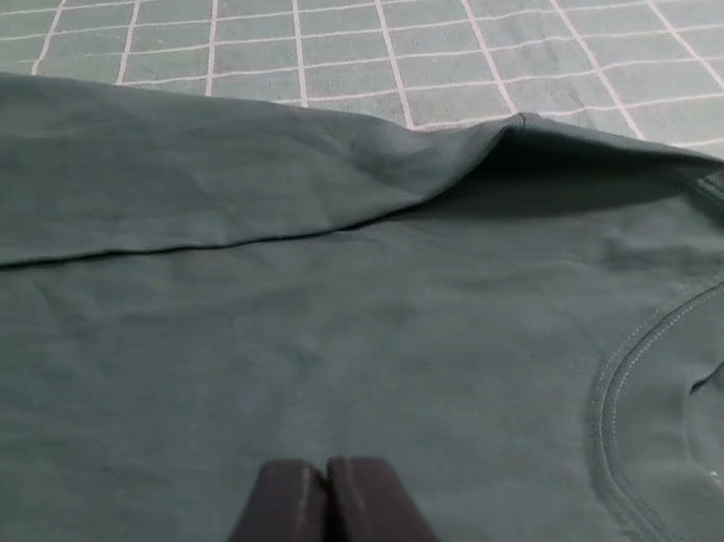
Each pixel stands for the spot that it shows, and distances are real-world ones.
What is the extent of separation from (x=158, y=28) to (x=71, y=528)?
1.280ft

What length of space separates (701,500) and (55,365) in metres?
0.22

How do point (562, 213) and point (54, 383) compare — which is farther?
point (562, 213)

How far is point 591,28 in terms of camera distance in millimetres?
609

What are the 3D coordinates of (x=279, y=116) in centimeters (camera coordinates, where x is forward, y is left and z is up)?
(51.4, 3.9, 7.3)

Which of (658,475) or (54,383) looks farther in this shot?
(54,383)

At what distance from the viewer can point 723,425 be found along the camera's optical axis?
349 mm

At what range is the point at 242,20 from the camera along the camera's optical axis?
0.65 m

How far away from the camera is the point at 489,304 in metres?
0.41

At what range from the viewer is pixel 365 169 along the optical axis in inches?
18.65

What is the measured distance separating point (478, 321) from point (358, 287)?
0.05 meters

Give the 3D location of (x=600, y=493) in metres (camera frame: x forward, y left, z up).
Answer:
(0.326, -0.069, -0.064)

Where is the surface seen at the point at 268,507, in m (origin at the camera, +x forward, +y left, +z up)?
(0.102, 0.009, -0.022)

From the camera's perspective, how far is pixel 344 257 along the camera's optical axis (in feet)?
1.43

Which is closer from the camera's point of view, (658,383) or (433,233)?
(658,383)

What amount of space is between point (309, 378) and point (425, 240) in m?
0.09

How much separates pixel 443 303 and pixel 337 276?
0.04 meters

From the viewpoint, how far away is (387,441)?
1.153ft

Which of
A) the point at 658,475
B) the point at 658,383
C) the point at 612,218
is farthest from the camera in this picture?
the point at 612,218

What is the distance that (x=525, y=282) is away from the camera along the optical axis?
0.42 m

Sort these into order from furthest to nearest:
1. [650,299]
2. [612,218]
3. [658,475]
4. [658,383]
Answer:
[612,218] → [650,299] → [658,383] → [658,475]

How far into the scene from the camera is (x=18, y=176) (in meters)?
0.49
